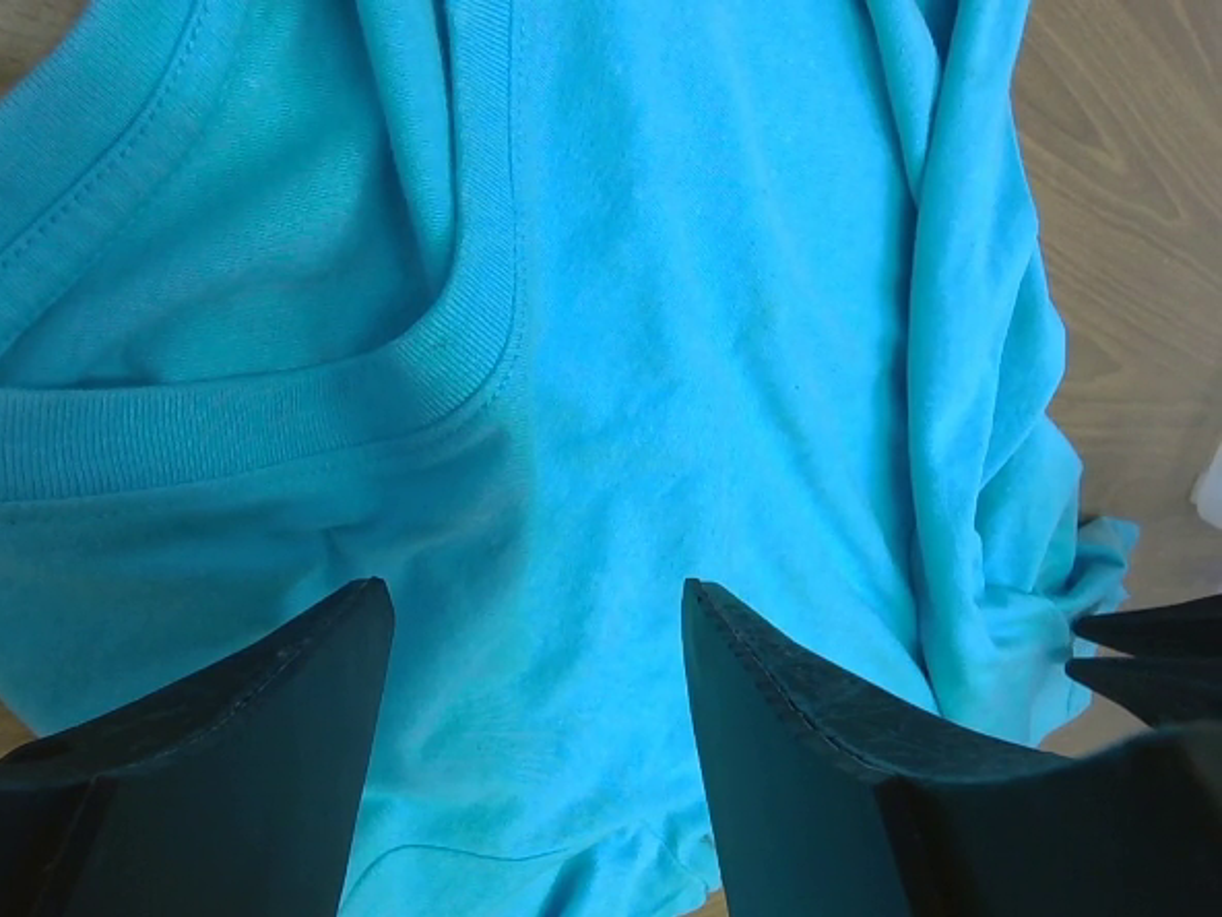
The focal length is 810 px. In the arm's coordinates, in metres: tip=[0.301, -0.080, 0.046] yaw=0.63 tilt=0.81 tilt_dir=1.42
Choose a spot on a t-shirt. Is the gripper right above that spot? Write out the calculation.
T-shirt: pixel (545, 310)
Going straight down, the gripper lands at: (477, 558)
Gap right in the image ≈ 0.026 m
Gap up in the image ≈ 0.047 m
Image right, in the arm's axes = (cos(yaw), sin(yaw)) = (cos(0.63), sin(0.63)) = (0.808, 0.589)
Image up, in the arm's axes = (-sin(yaw), cos(yaw)) = (-0.589, 0.808)
Move = gap right × image right + gap up × image up = 0.026 × (0.808, 0.589) + 0.047 × (-0.589, 0.808) = (-0.007, 0.053) m
Target = tip + move = (0.301, -0.080) + (-0.007, 0.053) = (0.294, -0.027) m
Length of the move = √((-0.007)² + 0.053²) = 0.053 m
Lined up (within 0.02 m)? 0.053 ≥ 0.02, so no
